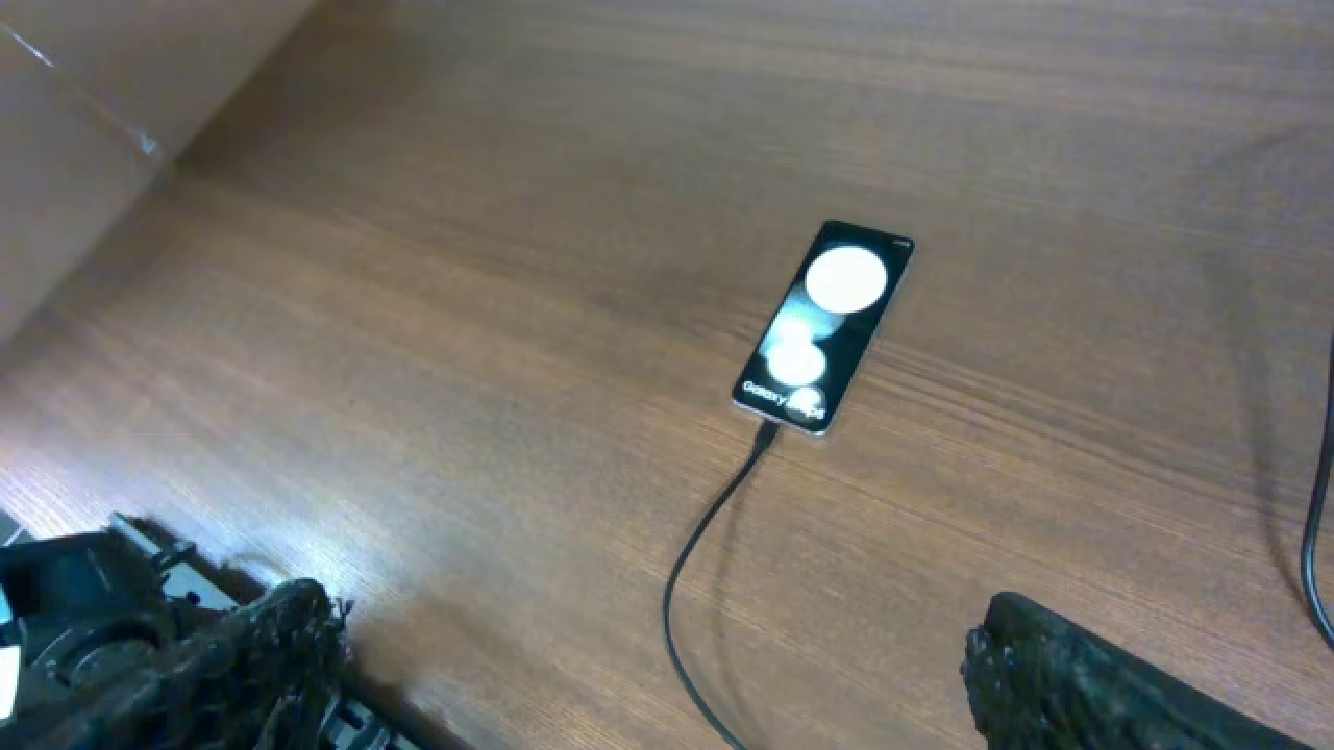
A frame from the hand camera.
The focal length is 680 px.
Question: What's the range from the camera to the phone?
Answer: 46.3cm.

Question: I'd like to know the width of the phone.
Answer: 6.9cm.

